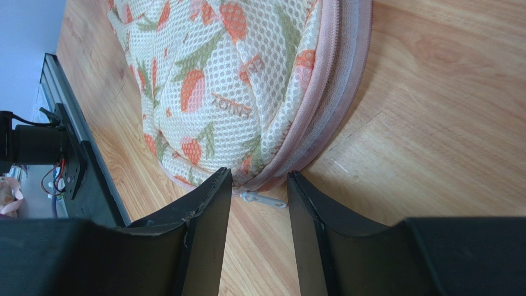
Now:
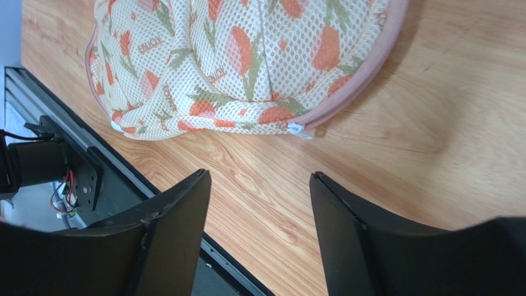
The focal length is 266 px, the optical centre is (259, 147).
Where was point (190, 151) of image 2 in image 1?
[146, 168]
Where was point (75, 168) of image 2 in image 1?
[67, 157]
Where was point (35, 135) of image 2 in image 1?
[47, 118]
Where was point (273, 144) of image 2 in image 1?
hidden
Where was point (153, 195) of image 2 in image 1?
[116, 199]
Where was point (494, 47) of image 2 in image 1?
[390, 143]
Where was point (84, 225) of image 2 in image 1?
[66, 210]
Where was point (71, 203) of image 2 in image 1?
[59, 188]
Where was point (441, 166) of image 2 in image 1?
hidden
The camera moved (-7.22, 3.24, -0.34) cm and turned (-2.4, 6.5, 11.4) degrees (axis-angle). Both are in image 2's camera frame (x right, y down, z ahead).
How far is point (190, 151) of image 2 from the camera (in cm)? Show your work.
In image 1: (146, 168)
Lens distortion: small
Corrected for the turn = (146, 168) rotated by (2.4, -6.5, -11.4) degrees = (115, 184)
Shift in x = 115 - 190 = -75 px
Pixels from centre = 115 - 259 = -144 px
Depth = (focal length * move right - pixels from centre * move ahead) / shift = (266 * (-7.22) - (-144) * (-0.34)) / (-75) = (-1920.52 - 48.96) / (-75) = -1969.48 / (-75) = 26.3 cm
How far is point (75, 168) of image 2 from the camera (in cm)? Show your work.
In image 1: (67, 157)
Lens distortion: small
Corrected for the turn = (67, 157) rotated by (2.4, -6.5, -11.4) degrees = (23, 191)
Shift in x = 23 - 75 = -52 px
Pixels from centre = 23 - 259 = -236 px
Depth = (focal length * move right - pixels from centre * move ahead) / shift = (266 * (-7.22) - (-236) * (-0.34)) / (-52) = (-1920.52 - 80.24) / (-52) = -2000.76 / (-52) = 38.5 cm
